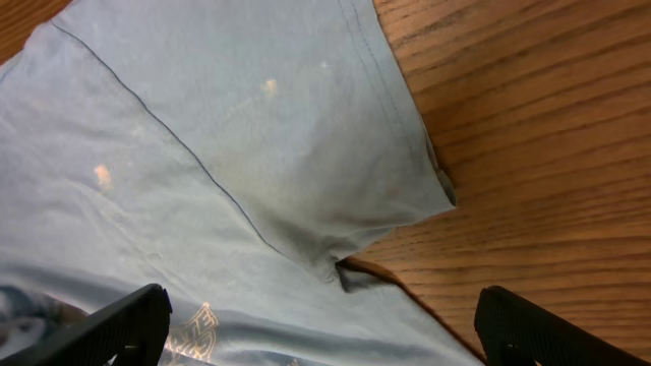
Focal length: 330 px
**Question:** how far forward must the claw go to be level with the T-shirt near (218, 157)
A rough figure will do.
**Answer:** About 12 cm.

**Question:** how much sideways and how much vertical for the gripper to target the T-shirt near (218, 157)
A rough figure will do.
**Answer:** Left by 7 cm, up by 0 cm.

